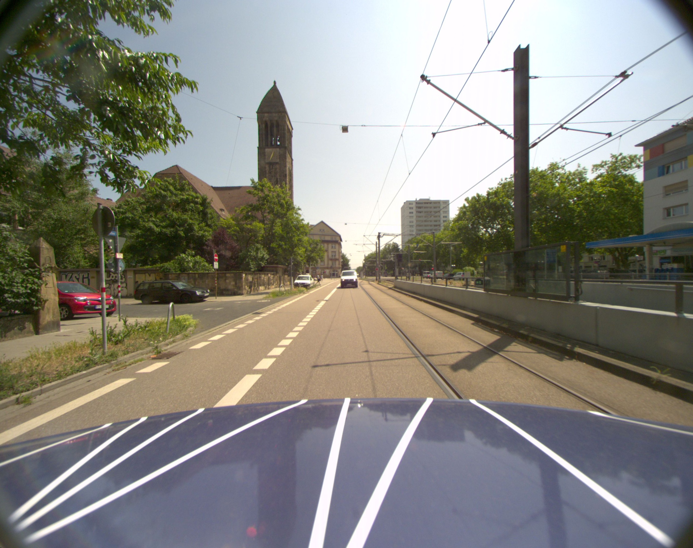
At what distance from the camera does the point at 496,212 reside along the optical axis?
148 ft

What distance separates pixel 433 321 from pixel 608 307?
32.8 ft

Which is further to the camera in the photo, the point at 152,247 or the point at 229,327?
the point at 152,247

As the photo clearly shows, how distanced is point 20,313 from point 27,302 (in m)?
0.43

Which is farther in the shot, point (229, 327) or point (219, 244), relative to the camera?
point (219, 244)

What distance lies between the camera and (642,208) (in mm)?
34017

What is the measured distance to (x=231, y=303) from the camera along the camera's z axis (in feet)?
51.0

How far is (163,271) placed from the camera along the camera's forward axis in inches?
752

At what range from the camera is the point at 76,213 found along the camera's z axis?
73.1 ft

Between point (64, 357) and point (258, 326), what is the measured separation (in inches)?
173

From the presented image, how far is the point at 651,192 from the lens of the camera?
1302 inches

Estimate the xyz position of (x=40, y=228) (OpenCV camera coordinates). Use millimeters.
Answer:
(-25470, -3945, 20158)

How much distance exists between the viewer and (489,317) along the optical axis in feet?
24.5

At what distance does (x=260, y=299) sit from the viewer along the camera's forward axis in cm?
1700

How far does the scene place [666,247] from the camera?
31552mm

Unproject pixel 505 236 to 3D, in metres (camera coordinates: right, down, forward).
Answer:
(29.57, -7.55, 45.77)

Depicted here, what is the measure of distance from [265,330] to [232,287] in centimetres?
1307

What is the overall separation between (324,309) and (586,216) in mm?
50793

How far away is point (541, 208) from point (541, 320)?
47451 mm

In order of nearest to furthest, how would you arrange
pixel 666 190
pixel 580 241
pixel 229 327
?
pixel 229 327, pixel 666 190, pixel 580 241

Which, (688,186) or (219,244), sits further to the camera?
(688,186)

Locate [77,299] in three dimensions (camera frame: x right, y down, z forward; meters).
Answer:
(-10.50, 0.86, 9.44)

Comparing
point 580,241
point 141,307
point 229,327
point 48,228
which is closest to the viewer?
point 229,327
